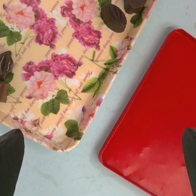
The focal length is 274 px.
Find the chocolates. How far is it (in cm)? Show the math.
Pixel: (113, 18)
Edges: (103, 7), (124, 28)
Size in pixels = sqrt((124 - 103)**2 + (28 - 7)**2) = 30 px
Physical size ~ 3.7 cm
Depth = focal length * physical size / size in pixels = 274 * 3.7 / 30 = 33.8 cm
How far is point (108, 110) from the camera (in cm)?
32.9
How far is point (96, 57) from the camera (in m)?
0.329
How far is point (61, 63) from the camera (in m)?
0.318
